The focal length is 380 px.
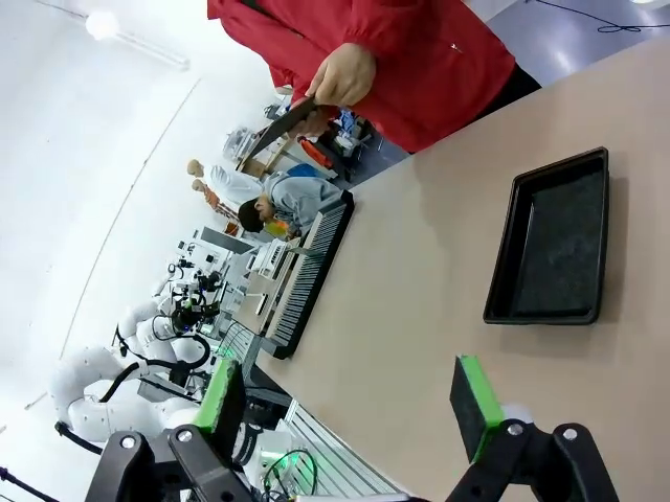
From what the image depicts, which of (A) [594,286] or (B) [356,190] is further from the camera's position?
(B) [356,190]

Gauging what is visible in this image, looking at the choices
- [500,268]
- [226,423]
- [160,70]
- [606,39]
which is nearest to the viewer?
[226,423]

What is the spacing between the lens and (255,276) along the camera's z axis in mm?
2609

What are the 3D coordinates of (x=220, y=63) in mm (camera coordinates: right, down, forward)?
(-1710, -2897, 4824)

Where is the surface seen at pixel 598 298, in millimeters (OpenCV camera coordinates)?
(222, 33, 265)

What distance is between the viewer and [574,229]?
332mm

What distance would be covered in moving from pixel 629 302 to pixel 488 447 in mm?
269

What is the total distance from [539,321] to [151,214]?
5.466 metres

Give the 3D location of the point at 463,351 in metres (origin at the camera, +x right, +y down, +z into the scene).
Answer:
(0.151, 0.110, 0.425)

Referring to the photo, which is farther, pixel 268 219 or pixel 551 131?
pixel 268 219

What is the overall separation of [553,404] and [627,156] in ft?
0.874

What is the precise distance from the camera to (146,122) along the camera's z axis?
4.932 m

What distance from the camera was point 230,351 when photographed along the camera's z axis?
2486 mm

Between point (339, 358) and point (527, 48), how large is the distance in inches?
95.87

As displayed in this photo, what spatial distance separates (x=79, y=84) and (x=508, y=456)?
21.365 ft

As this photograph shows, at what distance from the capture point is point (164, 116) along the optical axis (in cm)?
506.3

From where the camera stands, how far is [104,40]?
4510mm

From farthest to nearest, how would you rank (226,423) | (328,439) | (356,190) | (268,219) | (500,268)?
(268,219), (356,190), (328,439), (500,268), (226,423)

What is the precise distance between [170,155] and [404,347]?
18.038 feet

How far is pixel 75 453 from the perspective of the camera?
3007 millimetres

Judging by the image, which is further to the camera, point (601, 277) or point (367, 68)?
point (367, 68)

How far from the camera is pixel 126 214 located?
4747mm

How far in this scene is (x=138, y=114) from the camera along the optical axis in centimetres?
486.7
